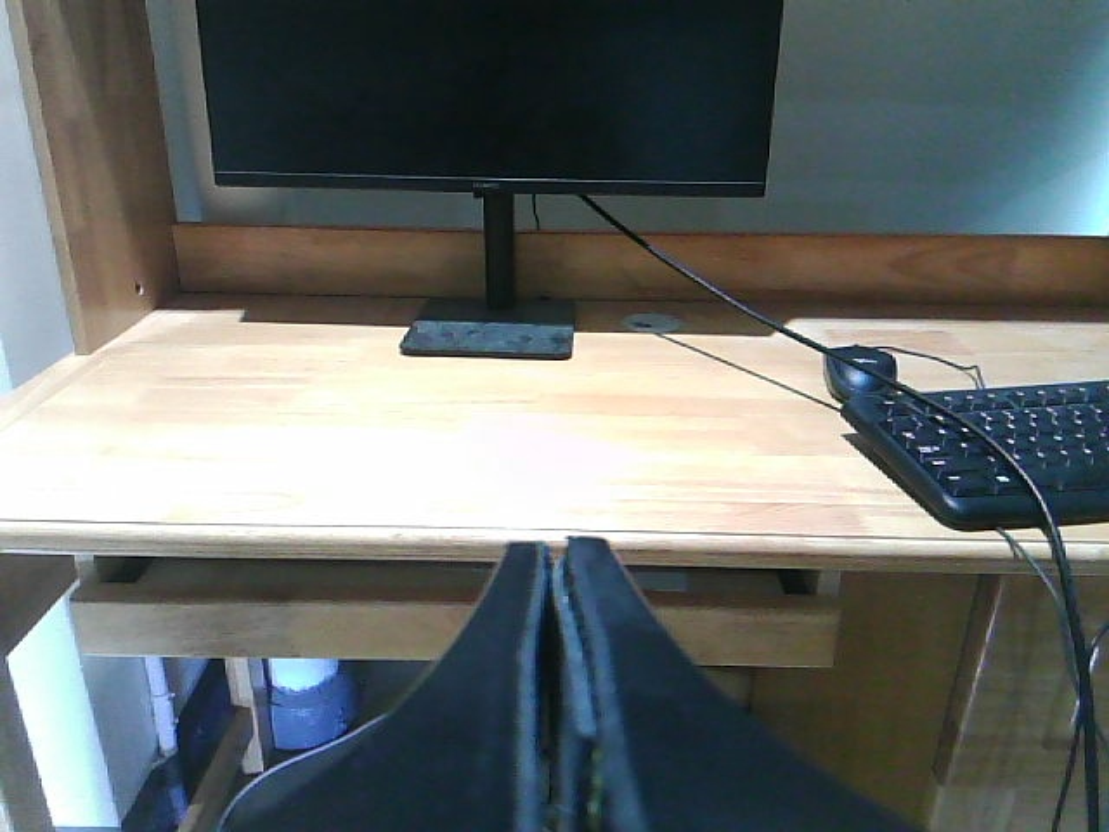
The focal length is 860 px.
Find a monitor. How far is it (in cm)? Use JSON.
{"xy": [487, 89], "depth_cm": 80.6}
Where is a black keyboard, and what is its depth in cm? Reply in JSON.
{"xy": [1005, 442], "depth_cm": 62.6}
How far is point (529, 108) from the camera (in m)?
0.81
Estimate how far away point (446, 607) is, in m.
0.59
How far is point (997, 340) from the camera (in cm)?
92.5
